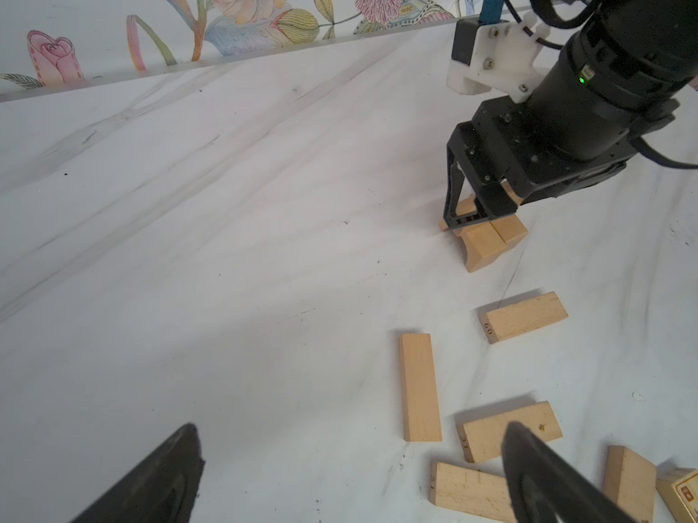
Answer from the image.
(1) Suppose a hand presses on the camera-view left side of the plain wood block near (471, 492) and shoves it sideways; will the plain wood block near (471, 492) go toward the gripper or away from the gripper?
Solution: Away from the gripper.
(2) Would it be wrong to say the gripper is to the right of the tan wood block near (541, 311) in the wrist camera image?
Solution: Yes.
